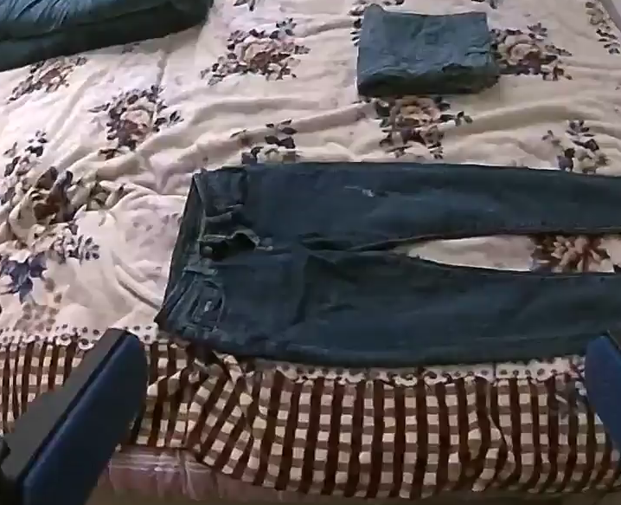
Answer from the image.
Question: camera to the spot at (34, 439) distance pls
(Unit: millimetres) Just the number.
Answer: 90

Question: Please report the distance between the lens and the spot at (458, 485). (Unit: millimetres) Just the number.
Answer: 618

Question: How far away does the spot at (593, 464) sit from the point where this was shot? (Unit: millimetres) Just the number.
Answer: 606

